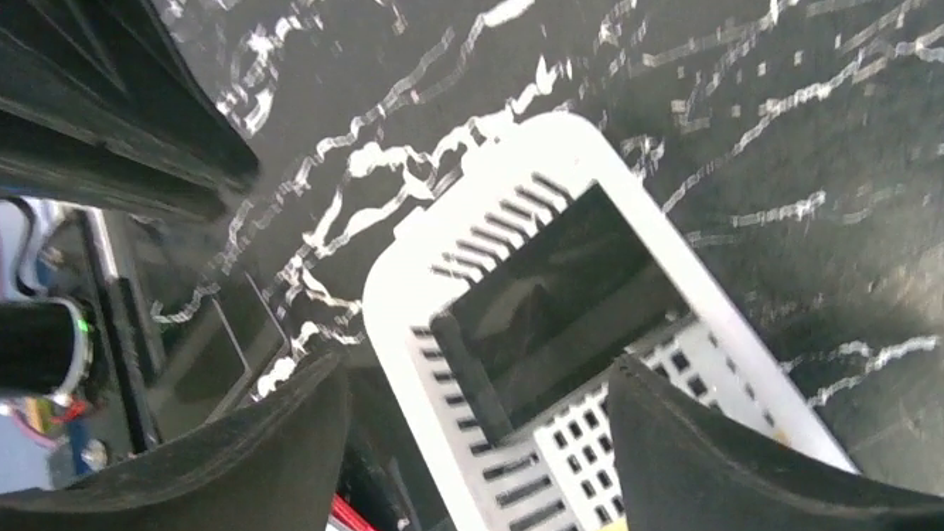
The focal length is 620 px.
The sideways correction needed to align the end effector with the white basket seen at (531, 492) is 19 mm to the right.
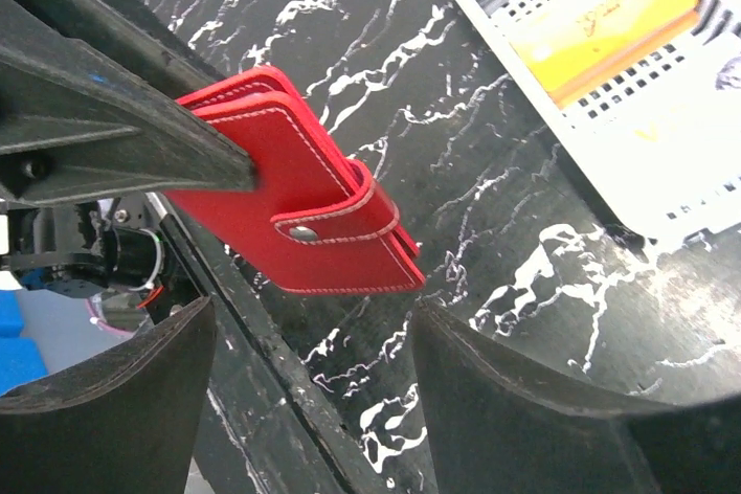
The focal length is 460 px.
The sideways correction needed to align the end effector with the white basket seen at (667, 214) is 195 mm to the right.
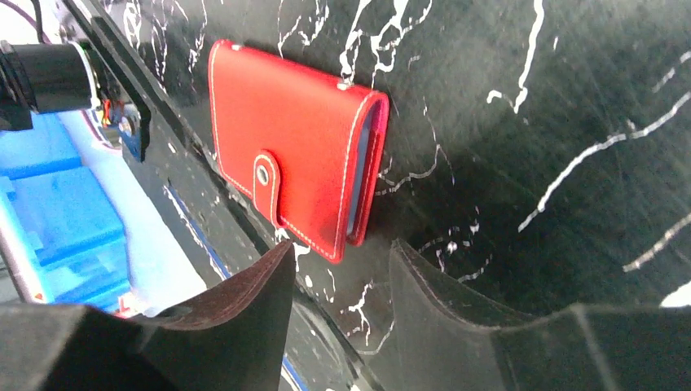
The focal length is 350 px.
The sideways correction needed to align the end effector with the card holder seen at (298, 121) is 18 mm to the left.
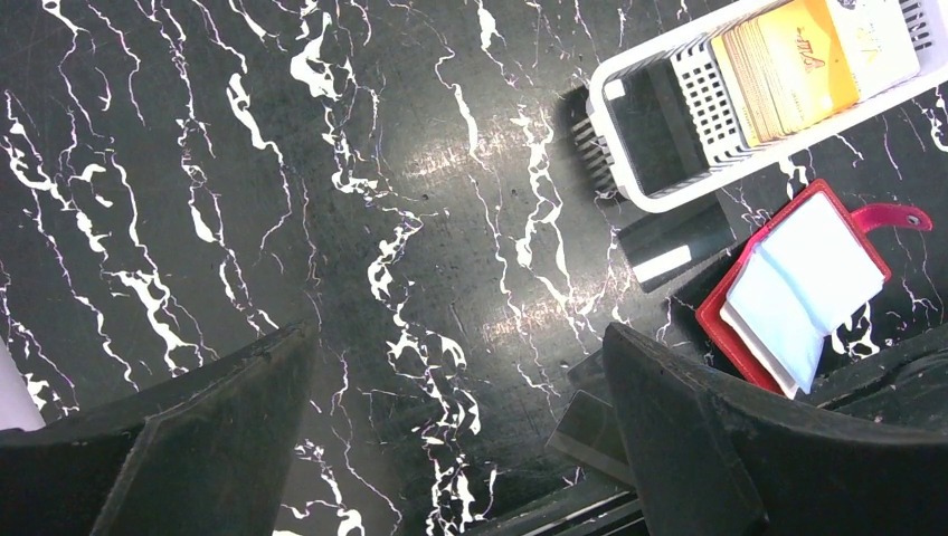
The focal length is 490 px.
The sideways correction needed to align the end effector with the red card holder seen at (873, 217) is 325 mm to the right.
